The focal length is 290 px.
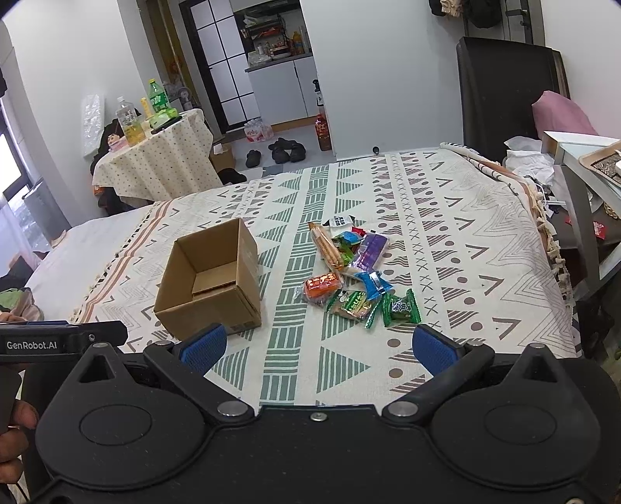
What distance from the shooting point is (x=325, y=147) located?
209.1cm

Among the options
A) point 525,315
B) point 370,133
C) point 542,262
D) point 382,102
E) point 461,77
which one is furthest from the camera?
point 370,133

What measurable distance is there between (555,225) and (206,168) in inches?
50.01

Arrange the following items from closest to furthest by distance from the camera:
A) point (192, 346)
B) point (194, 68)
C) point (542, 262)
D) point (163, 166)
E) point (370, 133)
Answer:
point (192, 346) < point (542, 262) < point (163, 166) < point (370, 133) < point (194, 68)

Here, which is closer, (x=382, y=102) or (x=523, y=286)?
(x=523, y=286)

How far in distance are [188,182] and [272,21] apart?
8.231 ft

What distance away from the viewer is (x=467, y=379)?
66mm

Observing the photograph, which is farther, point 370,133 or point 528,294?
point 370,133

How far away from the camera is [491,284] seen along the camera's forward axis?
0.391 m

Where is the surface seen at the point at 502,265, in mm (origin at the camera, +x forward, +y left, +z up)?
(406, -302, -18)

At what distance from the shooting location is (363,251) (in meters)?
0.485

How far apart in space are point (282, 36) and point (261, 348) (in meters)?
3.211

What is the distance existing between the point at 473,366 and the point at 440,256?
433 mm

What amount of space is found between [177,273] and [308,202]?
14.59 inches

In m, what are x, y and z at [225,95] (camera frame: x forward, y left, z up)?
(3.012, 1.136, 1.937)

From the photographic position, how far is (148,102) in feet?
4.041

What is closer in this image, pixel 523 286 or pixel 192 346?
pixel 192 346

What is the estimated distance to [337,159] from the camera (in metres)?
1.821

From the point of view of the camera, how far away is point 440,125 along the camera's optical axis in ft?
5.093

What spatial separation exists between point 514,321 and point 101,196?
214.6 cm

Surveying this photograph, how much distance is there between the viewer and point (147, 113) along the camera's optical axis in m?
1.149

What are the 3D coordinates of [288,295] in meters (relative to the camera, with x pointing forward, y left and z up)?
(0.488, 0.051, -0.069)

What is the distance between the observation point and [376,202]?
2.101 feet
